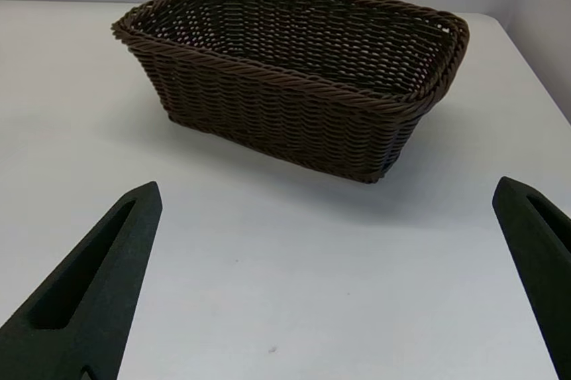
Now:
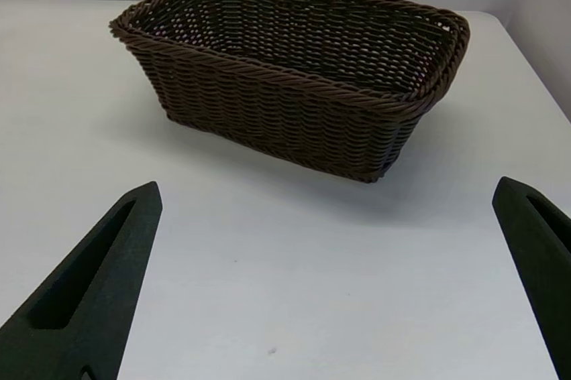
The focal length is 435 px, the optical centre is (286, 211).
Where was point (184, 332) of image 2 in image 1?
[185, 331]
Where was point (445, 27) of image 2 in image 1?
[445, 28]
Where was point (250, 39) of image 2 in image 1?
[251, 41]
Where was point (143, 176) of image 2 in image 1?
[143, 176]
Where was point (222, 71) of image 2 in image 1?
[223, 72]
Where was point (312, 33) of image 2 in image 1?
[313, 35]
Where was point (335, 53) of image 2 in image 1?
[335, 55]
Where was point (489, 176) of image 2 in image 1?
[489, 176]
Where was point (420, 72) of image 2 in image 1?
[420, 74]
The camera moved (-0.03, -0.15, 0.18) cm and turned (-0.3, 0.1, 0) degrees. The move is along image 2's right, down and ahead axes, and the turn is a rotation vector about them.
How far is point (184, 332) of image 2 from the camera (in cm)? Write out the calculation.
Same point in image 1: (185, 331)
Lens distortion: small
With the camera's turn undone = (185, 331) rotated by (0.3, -0.1, 0) degrees = (184, 329)
Shift in y = 329 − 332 = -3 px, too small to triangulate
Depth ≈ 28.1 cm
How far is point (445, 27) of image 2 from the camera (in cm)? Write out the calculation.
Same point in image 1: (445, 28)
Lens distortion: small
With the camera's turn undone = (445, 28) rotated by (0.3, -0.1, 0) degrees = (444, 25)
Shift in y = 25 − 27 = -2 px, too small to triangulate
Depth ≈ 41.7 cm
